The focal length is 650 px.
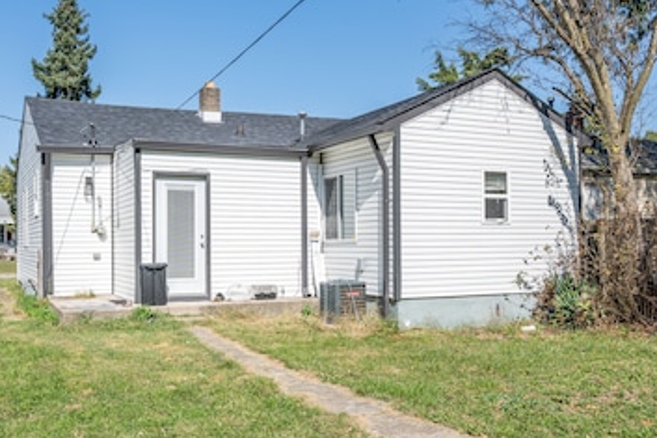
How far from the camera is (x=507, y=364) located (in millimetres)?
7809

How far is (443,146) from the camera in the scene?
38.9 feet

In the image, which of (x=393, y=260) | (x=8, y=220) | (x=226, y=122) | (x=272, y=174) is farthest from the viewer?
(x=8, y=220)

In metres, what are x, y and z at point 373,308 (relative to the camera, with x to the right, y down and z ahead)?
(0.78, 1.61, 11.70)

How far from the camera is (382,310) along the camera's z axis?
452 inches

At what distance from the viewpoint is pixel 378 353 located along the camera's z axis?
8.59 meters

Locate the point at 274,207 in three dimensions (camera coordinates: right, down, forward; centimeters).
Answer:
(-112, -22, 1340)

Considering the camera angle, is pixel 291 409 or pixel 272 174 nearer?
pixel 291 409

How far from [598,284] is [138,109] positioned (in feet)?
39.9

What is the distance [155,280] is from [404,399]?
7155mm

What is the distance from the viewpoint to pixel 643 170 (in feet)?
55.4

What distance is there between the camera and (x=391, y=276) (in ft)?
37.1

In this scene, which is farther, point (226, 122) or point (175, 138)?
point (226, 122)

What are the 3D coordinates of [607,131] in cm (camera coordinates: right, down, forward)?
(521, -162, 1270)

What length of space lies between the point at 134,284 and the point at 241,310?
208 centimetres

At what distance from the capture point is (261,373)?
710cm

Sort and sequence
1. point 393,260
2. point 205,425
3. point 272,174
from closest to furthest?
point 205,425
point 393,260
point 272,174

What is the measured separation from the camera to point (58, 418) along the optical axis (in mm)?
5165

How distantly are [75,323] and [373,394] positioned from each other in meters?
6.55

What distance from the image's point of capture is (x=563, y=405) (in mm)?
5871

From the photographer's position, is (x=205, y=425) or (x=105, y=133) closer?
(x=205, y=425)

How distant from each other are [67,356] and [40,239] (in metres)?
8.04

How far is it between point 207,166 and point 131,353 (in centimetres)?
540
